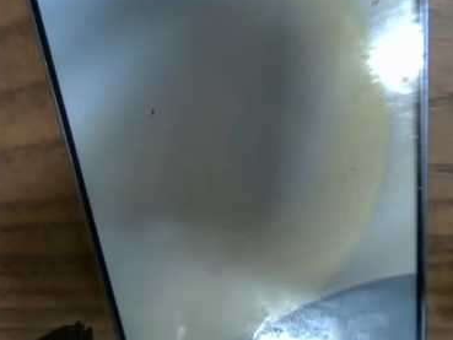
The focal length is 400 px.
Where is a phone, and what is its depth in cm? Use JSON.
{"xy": [238, 91], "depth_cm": 8.3}
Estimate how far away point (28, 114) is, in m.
0.091
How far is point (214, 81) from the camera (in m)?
0.082
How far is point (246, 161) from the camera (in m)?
0.087
